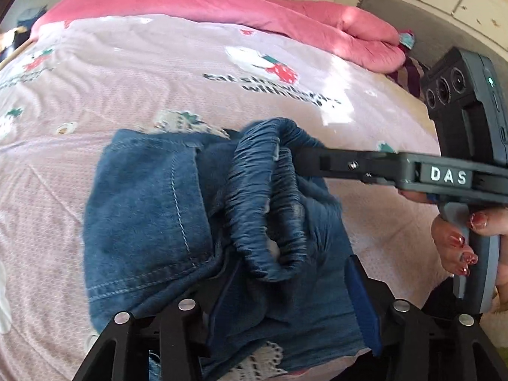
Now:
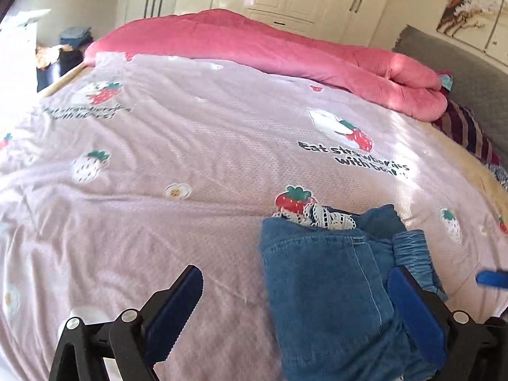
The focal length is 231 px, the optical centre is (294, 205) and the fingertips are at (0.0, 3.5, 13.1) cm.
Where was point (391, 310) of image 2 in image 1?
[205, 230]
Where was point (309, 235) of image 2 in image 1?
[132, 137]
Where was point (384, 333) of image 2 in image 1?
[201, 266]
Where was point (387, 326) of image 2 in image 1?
[206, 257]
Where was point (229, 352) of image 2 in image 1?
[64, 286]
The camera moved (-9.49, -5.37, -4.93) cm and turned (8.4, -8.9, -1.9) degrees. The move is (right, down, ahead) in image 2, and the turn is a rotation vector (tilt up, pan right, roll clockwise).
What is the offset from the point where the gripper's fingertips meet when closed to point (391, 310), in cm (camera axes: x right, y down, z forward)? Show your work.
In image 1: (205, 230)
Lens distortion: too large to triangulate
Depth ≈ 15.7 cm
Right of the camera ≈ 7.7 cm
Down from the camera ≈ 8.2 cm
Offset = (right, down, depth) − fingertips = (7.7, 8.2, 15.7) − (0.0, 3.5, 13.1) = (7.7, 4.7, 2.6) cm
If I closed now, would that point be between the fingertips? no
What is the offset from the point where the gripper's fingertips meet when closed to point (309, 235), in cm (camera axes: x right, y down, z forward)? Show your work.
In image 1: (132, 137)
Lens distortion: too large to triangulate
Depth ≈ 19.2 cm
Right of the camera = (x − centre x) × depth ÷ focal length = (309 − 294) × 19.2 ÷ 231 = 1.2 cm
Down from the camera = (y − centre y) × depth ÷ focal length = (235 − 205) × 19.2 ÷ 231 = 2.5 cm
Offset = (right, down, depth) − fingertips = (1.2, 2.5, 19.2) − (0.0, 3.5, 13.1) = (1.2, -1.0, 6.1) cm
If I closed now, would that point be between the fingertips? no
